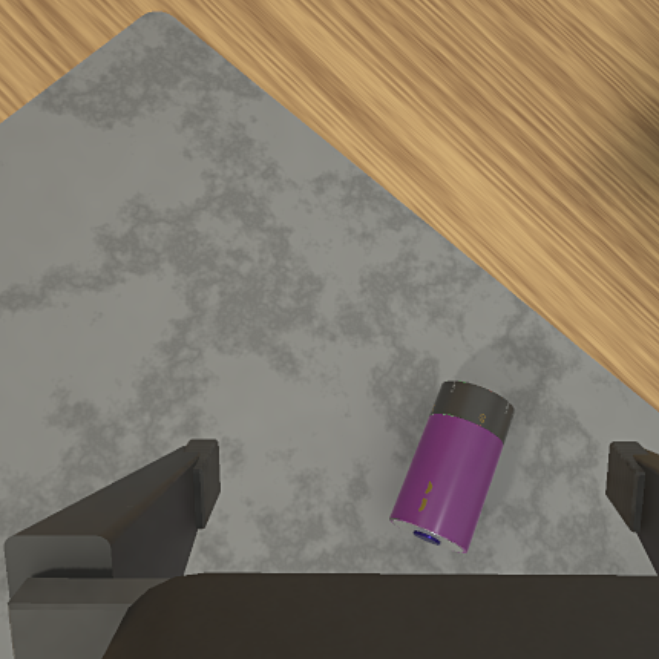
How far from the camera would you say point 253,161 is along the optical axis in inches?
12.76

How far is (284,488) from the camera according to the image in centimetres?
28.6

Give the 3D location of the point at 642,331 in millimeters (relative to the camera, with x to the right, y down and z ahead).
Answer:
(159, 1, 341)

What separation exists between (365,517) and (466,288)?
0.116m

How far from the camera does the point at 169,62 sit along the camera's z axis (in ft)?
1.084

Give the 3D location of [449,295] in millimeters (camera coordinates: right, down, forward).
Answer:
(57, -16, 324)

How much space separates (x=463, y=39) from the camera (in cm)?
37.2

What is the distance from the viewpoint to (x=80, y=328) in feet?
0.946

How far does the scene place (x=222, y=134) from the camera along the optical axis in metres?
0.325

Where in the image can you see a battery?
(454, 465)

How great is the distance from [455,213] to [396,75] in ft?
0.271

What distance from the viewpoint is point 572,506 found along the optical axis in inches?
12.07

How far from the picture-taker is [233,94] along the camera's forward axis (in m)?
0.332

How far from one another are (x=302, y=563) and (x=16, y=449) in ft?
0.390
